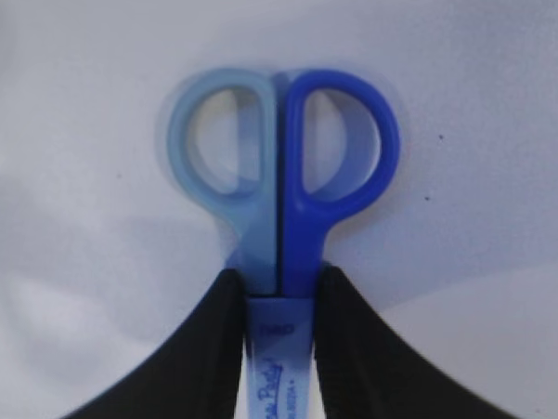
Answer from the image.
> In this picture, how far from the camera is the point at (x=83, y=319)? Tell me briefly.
Roughly 122 mm.
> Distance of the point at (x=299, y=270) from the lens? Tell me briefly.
Roughly 104 mm.
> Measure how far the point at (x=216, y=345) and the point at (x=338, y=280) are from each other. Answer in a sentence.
It comes to 37 mm.
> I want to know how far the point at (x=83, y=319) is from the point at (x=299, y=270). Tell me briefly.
Estimated: 61 mm.
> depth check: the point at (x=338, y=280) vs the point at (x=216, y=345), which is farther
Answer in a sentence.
The point at (x=338, y=280) is the farther one.
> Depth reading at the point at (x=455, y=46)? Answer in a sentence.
I'd say 97 mm.
